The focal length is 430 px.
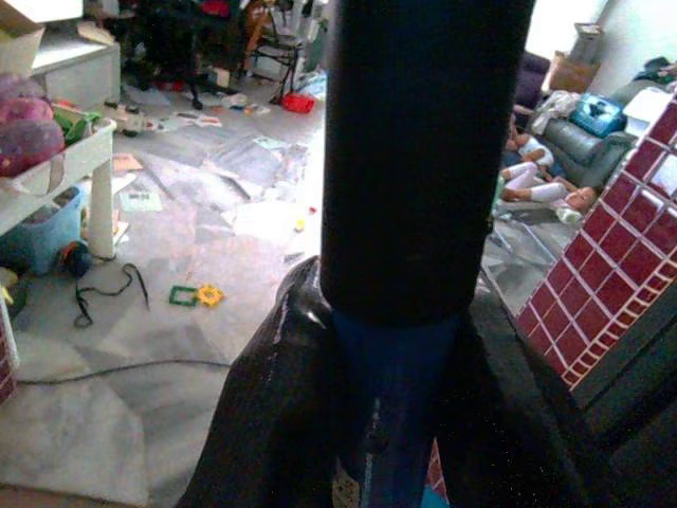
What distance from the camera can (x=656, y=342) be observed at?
503 mm

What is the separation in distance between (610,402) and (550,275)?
0.635ft

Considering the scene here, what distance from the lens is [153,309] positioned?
109.7 cm

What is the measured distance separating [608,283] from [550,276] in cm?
11.3

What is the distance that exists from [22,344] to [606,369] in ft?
3.554

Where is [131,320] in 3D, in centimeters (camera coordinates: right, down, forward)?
(-49.9, 17.0, 104.9)

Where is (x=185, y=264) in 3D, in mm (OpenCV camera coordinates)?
(-443, 40, 1265)

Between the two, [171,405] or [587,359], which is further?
[171,405]

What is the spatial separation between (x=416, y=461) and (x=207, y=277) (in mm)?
1229

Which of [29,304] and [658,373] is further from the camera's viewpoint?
[29,304]

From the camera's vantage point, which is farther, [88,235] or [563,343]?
[88,235]

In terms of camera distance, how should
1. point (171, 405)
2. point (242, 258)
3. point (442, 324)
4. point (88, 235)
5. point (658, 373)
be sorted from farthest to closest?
point (242, 258), point (88, 235), point (171, 405), point (658, 373), point (442, 324)

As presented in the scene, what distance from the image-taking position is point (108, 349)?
0.969 m

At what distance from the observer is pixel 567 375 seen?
1.923 feet

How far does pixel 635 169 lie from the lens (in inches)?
21.93

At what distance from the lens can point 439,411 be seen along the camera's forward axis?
74 millimetres

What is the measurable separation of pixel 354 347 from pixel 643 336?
577mm

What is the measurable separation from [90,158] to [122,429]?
57.9 centimetres

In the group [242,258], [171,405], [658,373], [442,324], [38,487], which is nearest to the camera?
[442,324]

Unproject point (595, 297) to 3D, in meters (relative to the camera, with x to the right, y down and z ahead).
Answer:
(0.345, 0.063, 0.572)

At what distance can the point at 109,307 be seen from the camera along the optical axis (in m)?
1.062

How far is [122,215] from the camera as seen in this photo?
1.360 meters

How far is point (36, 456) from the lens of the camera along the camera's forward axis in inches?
30.81
